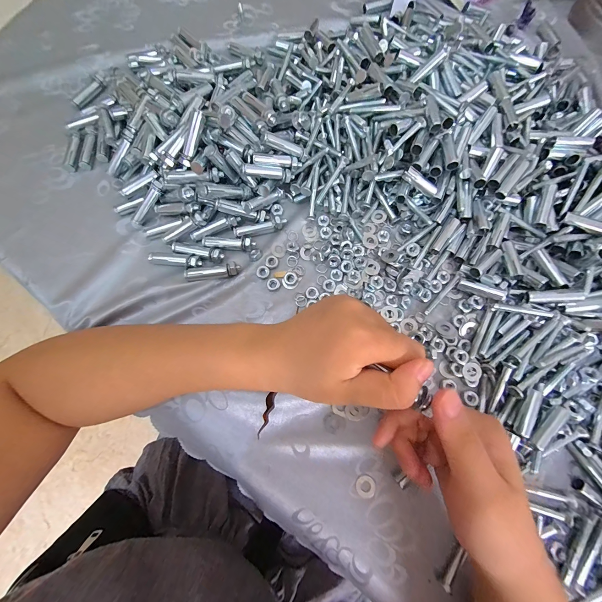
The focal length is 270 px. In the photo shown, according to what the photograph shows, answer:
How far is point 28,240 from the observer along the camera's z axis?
11.76 inches

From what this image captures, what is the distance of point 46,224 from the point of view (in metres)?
0.304

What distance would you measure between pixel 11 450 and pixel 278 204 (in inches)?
11.60

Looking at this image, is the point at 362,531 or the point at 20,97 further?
the point at 20,97

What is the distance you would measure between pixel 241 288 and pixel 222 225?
0.233 ft

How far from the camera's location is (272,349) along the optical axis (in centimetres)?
18.6

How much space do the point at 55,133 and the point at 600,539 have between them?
0.663 m

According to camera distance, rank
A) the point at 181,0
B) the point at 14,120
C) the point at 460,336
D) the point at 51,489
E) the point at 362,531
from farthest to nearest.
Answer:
the point at 51,489, the point at 181,0, the point at 14,120, the point at 460,336, the point at 362,531

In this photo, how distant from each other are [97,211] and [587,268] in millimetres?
500

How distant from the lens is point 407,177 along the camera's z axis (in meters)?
0.270

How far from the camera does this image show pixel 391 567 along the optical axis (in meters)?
0.214

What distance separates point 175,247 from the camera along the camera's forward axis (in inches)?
10.97

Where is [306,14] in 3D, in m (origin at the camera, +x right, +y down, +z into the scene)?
(0.007, -0.407, 0.384)

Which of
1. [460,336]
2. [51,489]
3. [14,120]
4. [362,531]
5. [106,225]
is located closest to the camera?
[362,531]

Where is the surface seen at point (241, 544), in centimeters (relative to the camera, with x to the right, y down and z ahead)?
(-7.3, 29.6, 32.8)

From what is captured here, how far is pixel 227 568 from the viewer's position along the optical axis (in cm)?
27.2

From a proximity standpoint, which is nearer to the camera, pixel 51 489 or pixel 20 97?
pixel 20 97

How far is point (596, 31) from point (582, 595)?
61.5cm

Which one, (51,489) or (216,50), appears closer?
(216,50)

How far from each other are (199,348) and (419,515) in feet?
0.742

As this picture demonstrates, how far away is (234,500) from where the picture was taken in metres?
0.357

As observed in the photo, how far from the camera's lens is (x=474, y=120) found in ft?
0.934

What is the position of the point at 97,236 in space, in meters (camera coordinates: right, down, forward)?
(-0.222, -0.070, 0.295)
